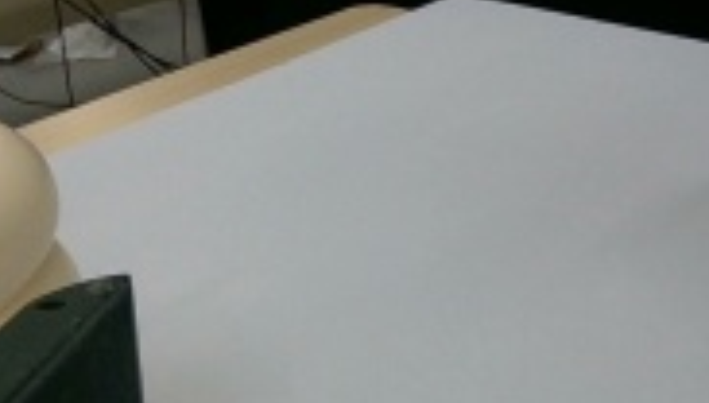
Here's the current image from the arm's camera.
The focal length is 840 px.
Q: Is pixel column 521, row 366 farther from the camera than pixel column 672, row 98? (Y/N)
A: N
Q: Any idea how far pixel column 44, row 215 is from pixel column 339, row 79?
A: 33.2 cm
Q: Can you tell me whether pixel column 339, row 79 or pixel column 44, row 215 is closer to the camera?
A: Pixel column 44, row 215
Q: For this image, determine the depth of pixel column 691, row 125.
A: 45.8 cm
Q: Pixel column 288, row 21 vs pixel column 141, row 21, which is nearer the lens?
A: Pixel column 288, row 21
Q: Between pixel column 288, row 21 and pixel column 521, row 366, what's the distance?
A: 132.3 cm
